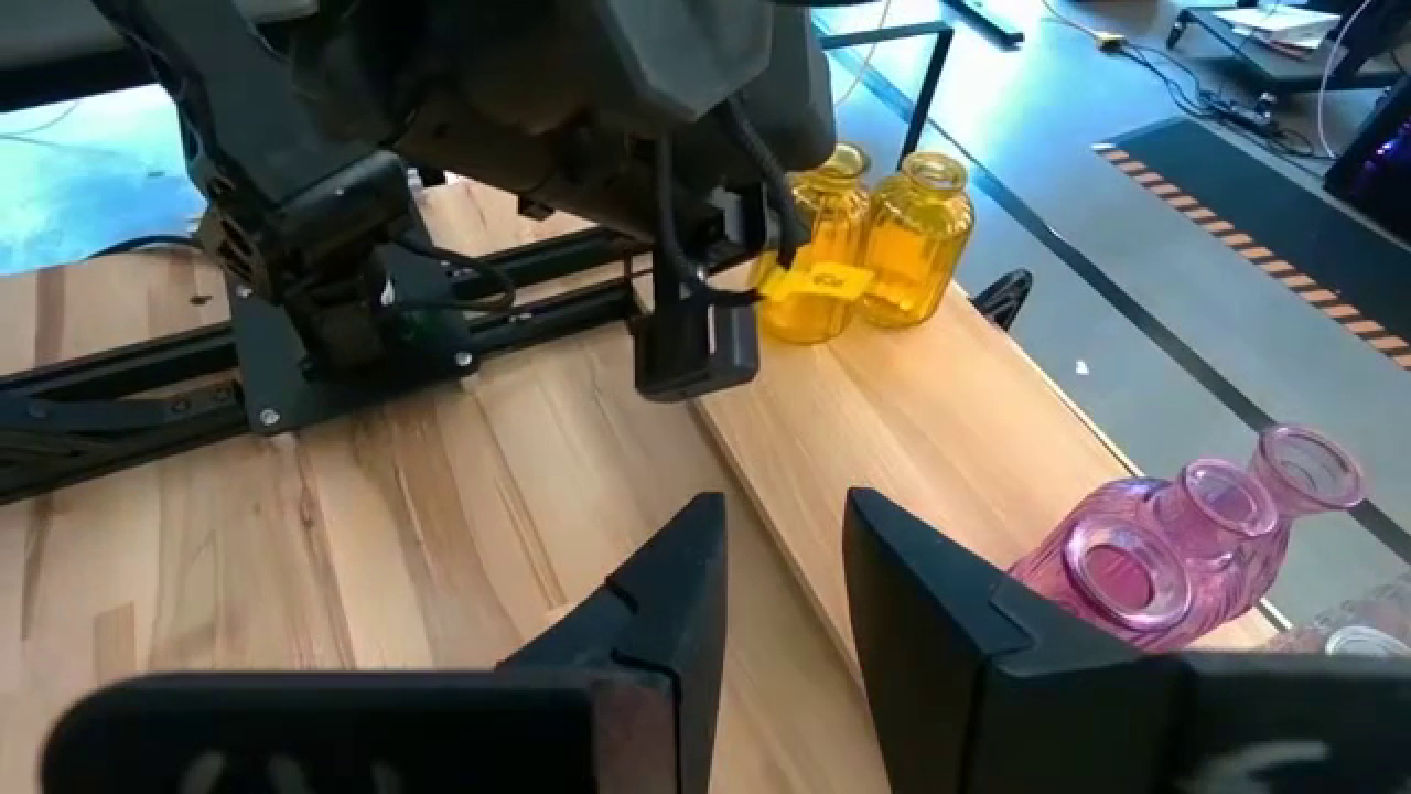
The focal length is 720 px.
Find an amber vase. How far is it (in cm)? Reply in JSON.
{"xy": [918, 212], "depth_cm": 38.7}
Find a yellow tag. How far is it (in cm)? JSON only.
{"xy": [830, 279], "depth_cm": 39.9}
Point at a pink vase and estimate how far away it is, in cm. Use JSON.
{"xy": [1134, 563], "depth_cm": 19.7}
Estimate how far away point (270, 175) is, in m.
0.30
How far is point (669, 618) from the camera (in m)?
0.07
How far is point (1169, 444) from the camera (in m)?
1.54
